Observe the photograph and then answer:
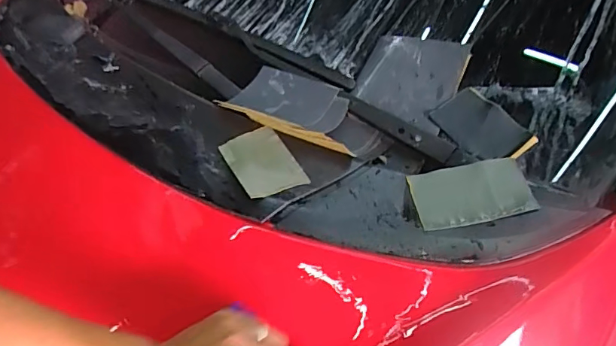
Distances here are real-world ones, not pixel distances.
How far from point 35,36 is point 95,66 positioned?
0.638ft

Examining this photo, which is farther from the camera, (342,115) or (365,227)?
(342,115)

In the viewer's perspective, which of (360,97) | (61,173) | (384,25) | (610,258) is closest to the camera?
(610,258)

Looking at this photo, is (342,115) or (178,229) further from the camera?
(342,115)

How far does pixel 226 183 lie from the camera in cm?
54.8

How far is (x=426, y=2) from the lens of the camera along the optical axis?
0.732 m

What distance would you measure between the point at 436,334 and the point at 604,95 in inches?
15.12

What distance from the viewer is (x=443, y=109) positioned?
24.53 inches

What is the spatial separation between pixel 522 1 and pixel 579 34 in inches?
3.96

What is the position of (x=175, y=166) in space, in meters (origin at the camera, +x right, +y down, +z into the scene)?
(-0.158, -0.008, 0.567)

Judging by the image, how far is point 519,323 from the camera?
42.7 cm

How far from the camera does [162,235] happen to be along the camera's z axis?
0.503 m

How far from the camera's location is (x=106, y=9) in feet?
3.220

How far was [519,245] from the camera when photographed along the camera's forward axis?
46.4 cm

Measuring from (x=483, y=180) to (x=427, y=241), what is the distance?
9.5 cm

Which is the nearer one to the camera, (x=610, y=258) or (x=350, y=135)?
(x=610, y=258)

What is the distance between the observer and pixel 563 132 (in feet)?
1.888

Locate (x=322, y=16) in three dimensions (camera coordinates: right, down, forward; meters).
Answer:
(0.024, -0.258, 0.783)

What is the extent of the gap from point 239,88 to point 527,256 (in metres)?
0.449

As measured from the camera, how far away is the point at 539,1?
0.690m

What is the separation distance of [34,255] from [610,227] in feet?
1.973

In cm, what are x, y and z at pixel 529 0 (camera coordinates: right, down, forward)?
(32.2, -25.2, 69.5)

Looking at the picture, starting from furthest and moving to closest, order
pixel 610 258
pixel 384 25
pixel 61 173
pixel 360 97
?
pixel 384 25, pixel 360 97, pixel 61 173, pixel 610 258
